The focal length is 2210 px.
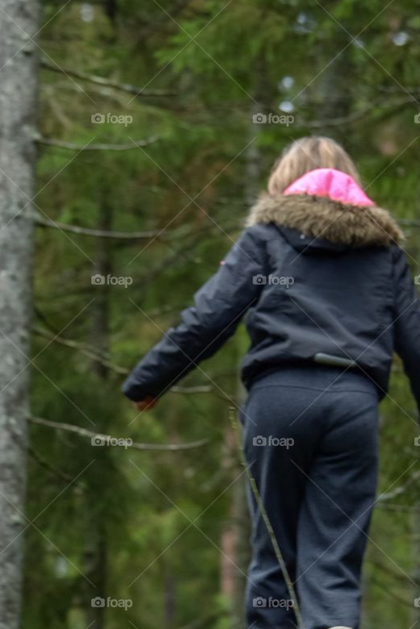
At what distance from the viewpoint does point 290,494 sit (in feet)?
27.3

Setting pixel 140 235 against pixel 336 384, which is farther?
pixel 140 235

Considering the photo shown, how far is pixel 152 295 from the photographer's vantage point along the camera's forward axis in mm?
22257

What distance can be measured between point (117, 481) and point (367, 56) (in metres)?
4.15

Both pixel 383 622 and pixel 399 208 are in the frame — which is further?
pixel 383 622

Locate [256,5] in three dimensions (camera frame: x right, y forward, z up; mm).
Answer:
(379, 18134, 2526)

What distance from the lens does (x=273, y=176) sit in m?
9.32

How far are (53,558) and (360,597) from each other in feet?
40.7

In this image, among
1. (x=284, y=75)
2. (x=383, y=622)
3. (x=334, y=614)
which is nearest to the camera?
(x=334, y=614)

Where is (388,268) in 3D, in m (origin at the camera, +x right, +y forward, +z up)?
(0.71, 8.79, 0.18)

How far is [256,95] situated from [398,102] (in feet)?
13.2

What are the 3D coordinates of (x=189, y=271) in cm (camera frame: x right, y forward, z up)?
(-20, 2161, 42)

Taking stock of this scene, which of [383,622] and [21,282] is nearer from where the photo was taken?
[21,282]

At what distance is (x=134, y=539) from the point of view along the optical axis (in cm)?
2187

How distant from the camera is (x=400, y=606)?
27.9 meters

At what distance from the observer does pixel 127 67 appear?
21195 millimetres

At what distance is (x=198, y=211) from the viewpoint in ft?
64.9

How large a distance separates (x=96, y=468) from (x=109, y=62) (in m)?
3.40

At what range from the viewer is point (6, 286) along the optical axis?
12712mm

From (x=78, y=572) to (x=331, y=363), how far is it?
11.6m

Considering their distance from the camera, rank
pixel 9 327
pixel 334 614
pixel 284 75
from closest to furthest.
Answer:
pixel 334 614 < pixel 9 327 < pixel 284 75

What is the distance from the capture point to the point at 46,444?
58.0 feet

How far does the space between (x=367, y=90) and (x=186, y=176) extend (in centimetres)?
199
